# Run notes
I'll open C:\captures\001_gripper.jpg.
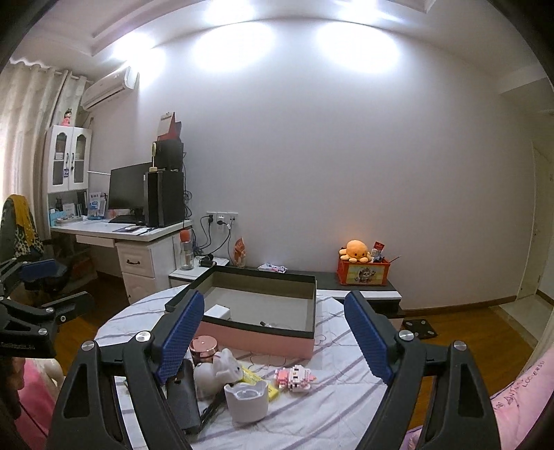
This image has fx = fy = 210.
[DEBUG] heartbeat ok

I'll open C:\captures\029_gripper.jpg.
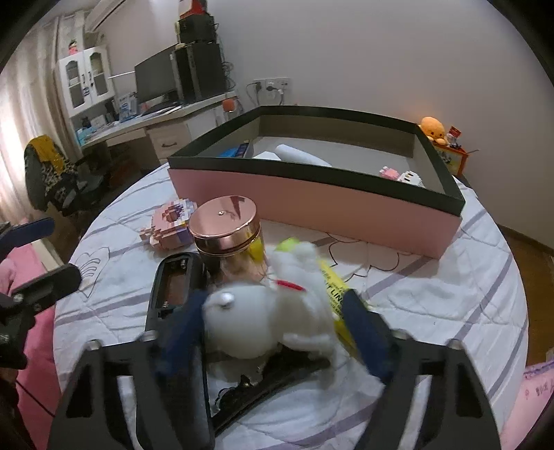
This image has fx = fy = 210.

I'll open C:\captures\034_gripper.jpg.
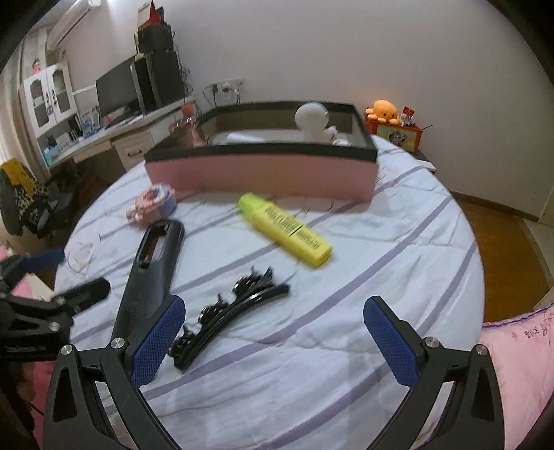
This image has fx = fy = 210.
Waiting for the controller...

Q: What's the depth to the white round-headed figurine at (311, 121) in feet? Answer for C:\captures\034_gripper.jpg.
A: About 0.8 feet
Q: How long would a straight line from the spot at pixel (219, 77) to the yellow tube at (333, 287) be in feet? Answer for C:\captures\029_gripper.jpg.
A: About 4.5 feet
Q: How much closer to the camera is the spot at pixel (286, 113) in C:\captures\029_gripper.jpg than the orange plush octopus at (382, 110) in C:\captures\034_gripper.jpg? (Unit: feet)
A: 1.8 feet
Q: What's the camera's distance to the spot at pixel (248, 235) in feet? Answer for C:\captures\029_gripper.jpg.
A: About 0.4 feet
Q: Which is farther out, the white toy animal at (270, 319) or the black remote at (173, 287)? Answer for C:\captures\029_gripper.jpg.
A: The black remote
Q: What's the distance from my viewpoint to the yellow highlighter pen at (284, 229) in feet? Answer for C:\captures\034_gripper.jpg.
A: About 0.6 feet
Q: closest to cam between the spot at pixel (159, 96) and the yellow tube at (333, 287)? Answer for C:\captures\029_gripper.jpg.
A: The yellow tube at (333, 287)
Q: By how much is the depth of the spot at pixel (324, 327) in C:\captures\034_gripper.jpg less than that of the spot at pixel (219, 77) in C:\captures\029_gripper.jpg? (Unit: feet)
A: 2.9 feet
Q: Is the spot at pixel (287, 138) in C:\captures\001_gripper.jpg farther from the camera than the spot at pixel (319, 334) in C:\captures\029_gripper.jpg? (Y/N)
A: Y
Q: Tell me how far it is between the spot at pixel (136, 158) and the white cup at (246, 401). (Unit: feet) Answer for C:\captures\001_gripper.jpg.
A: About 6.5 feet
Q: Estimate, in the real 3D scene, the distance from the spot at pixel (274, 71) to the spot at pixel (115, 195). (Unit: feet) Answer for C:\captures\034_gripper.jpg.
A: About 3.9 feet
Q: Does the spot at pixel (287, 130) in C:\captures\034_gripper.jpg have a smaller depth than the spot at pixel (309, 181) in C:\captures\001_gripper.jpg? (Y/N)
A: Y
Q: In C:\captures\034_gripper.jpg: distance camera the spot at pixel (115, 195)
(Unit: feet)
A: About 0.9 feet
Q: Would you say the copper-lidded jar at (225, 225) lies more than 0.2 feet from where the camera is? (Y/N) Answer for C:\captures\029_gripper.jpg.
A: Y
